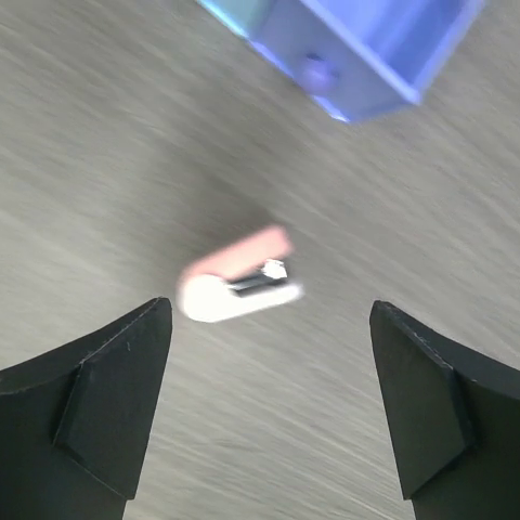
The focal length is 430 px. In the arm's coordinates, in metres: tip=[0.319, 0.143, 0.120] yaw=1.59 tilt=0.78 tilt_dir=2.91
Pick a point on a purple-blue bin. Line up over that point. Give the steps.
Purple-blue bin: at (367, 59)
Where the gripper would land: (233, 272)
Gap right in the picture ~ 0.048 m
Gap up in the picture ~ 0.097 m
Picture right, in the arm's axes = (cos(yaw), sin(yaw)) = (cos(1.59), sin(1.59)) = (-0.019, 1.000)
Picture up, in the arm's axes = (-sin(yaw), cos(yaw)) = (-1.000, -0.019)
Move = gap right * picture right + gap up * picture up = 0.048 * (-0.019, 1.000) + 0.097 * (-1.000, -0.019) = (-0.098, 0.046) m
Target = tip + move = (0.319, 0.143) + (-0.098, 0.046) = (0.221, 0.189) m
Length of the move = sqrt((-0.098)**2 + 0.046**2) = 0.108 m
Lined up to begin with (within 0.02 m)? 0.108 >= 0.02, so no
